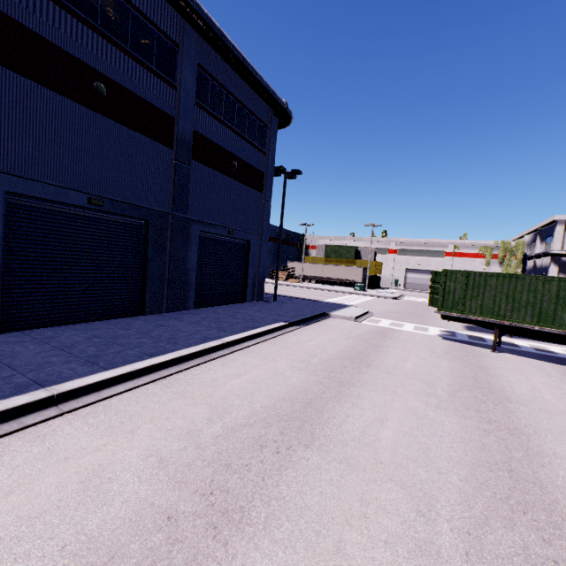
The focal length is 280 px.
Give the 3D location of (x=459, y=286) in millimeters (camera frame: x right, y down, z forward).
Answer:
(8611, 194, 13812)

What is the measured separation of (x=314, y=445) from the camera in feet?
16.5

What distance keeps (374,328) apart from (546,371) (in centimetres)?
722

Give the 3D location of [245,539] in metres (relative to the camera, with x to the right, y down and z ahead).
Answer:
(-0.43, 2.92, 3.22)

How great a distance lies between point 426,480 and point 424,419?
2.08 metres

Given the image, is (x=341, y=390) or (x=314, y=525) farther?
(x=341, y=390)

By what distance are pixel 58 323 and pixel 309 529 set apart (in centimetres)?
1123

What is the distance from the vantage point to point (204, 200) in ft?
51.6

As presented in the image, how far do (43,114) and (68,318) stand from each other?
702 centimetres

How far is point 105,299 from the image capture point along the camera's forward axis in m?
11.9

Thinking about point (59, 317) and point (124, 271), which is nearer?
point (59, 317)

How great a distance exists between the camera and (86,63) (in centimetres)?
1007

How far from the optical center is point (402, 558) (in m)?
3.16

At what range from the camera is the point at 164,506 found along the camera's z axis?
3.55 metres

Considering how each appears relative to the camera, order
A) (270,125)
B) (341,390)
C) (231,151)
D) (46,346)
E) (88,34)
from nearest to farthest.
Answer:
1. (341,390)
2. (46,346)
3. (88,34)
4. (231,151)
5. (270,125)

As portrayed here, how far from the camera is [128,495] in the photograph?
366cm

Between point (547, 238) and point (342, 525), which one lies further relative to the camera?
point (547, 238)

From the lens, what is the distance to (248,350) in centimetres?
1008

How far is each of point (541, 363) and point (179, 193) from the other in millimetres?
17852

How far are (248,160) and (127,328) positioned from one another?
13.2m

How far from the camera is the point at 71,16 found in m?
9.55

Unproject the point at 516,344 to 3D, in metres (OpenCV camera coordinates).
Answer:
(12.45, 3.28, 15.12)

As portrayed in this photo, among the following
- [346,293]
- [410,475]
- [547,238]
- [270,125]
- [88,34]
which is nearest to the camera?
[410,475]
